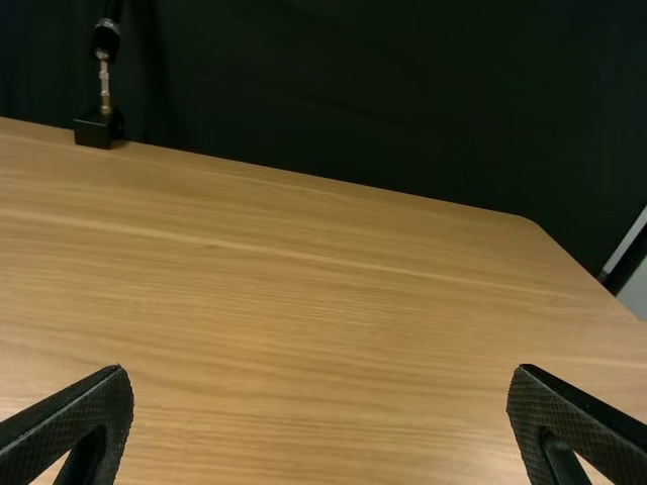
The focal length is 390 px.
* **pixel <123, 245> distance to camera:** 37 centimeters
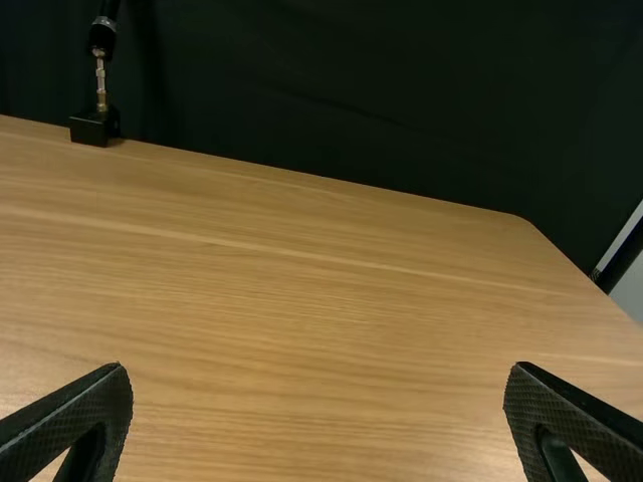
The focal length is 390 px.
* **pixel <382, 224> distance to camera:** 53 centimeters
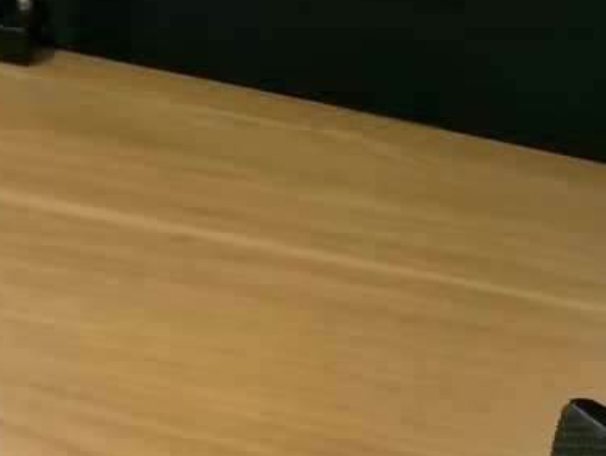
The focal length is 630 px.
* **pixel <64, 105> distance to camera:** 50 centimeters
